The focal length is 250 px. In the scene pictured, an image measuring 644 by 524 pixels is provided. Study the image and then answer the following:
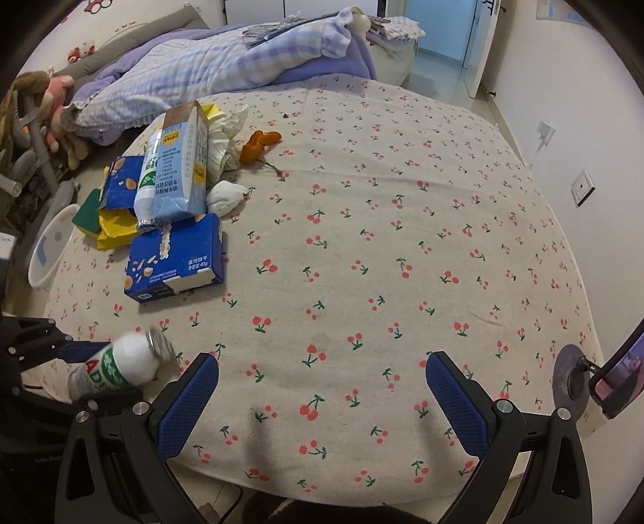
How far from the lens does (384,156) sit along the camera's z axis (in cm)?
26.6

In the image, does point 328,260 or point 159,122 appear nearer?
point 328,260

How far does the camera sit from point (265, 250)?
0.20 meters

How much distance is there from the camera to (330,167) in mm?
250

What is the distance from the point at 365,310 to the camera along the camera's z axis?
7.06 inches

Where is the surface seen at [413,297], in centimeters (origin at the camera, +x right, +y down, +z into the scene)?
(6.9, 1.1, 18.4)

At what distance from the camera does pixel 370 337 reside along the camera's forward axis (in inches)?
6.71

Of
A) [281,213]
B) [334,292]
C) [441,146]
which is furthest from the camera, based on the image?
[441,146]

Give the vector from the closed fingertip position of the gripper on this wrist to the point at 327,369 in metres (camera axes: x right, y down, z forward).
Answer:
(0.001, 0.020, 0.030)

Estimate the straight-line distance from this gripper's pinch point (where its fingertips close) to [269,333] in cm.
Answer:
5.6

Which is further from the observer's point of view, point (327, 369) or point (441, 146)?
point (441, 146)

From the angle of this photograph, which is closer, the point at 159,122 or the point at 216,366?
the point at 216,366

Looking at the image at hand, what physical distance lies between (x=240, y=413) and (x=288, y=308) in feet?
0.27

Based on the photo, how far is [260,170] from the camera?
0.811 feet

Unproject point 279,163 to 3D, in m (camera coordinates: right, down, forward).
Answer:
(-0.050, -0.136, 0.254)

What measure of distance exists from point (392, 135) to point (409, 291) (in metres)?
0.24

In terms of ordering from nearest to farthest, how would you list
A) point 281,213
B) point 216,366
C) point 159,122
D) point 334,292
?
point 216,366, point 334,292, point 281,213, point 159,122

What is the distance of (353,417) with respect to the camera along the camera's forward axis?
5.69 inches

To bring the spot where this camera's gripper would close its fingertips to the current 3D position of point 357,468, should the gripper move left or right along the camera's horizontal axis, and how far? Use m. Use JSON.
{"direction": "right", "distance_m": 0.020}

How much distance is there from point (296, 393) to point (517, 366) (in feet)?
0.59

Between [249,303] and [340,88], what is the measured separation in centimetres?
42.0

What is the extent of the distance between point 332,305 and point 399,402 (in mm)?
85

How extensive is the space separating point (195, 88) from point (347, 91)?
394 millimetres

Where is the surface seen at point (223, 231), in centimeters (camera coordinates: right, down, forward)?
(-9.2, -4.8, 21.1)

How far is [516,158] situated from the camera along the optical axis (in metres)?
0.30

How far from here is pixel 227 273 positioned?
0.19 meters

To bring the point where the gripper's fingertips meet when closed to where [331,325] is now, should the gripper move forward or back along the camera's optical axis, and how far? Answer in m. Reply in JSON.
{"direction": "forward", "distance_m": 0.044}
